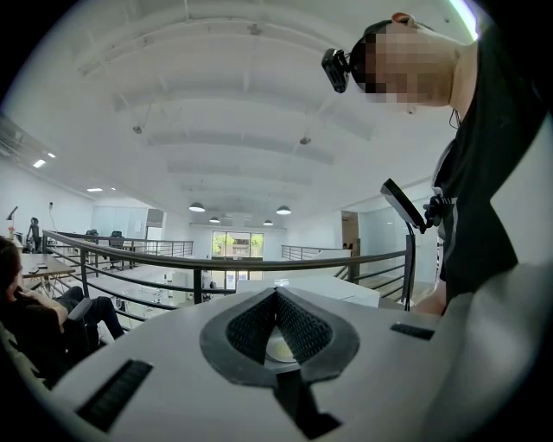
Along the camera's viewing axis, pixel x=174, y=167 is 3.90 meters out.
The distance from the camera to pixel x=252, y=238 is 7.38 meters.
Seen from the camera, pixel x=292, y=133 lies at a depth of 3.00 meters.
